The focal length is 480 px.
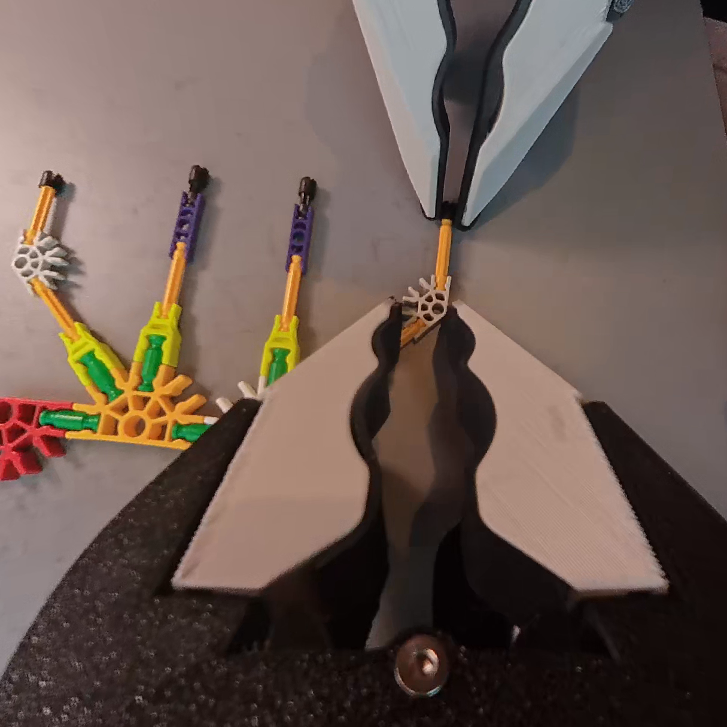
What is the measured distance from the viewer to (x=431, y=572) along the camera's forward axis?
138 millimetres

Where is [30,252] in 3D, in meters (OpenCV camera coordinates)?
(-0.101, -0.035, 0.168)

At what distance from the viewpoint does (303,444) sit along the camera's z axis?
0.089m

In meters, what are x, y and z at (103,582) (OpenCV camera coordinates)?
(-0.033, 0.029, 0.070)

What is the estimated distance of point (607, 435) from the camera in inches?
3.25

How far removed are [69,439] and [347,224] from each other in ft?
0.351

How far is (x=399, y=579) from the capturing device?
139 mm

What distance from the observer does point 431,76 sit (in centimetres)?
12.1

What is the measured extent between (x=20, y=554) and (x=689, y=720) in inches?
6.64

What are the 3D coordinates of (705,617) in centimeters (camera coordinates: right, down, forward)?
(4.3, 3.2, 5.5)

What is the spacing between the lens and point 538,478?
0.076 metres

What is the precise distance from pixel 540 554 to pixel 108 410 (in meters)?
0.130

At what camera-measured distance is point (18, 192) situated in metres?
0.177

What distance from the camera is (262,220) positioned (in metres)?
0.166

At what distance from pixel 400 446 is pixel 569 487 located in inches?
2.98

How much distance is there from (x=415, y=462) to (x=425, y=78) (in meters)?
0.106

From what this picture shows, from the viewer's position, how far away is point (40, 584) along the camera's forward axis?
0.151 metres
